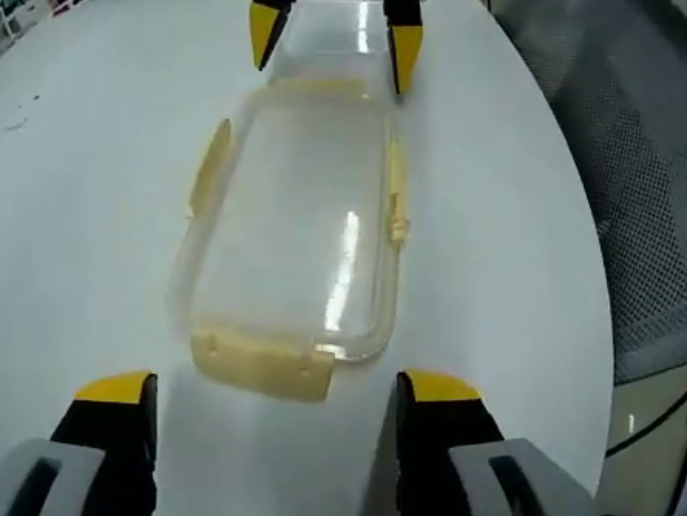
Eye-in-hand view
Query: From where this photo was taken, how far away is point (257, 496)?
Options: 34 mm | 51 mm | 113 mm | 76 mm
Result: 113 mm
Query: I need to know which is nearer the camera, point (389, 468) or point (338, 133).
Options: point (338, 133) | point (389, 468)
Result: point (389, 468)
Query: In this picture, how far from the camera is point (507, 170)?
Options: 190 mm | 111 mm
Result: 190 mm
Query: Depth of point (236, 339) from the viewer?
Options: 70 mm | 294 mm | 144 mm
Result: 144 mm
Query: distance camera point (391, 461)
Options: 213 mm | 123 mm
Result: 123 mm
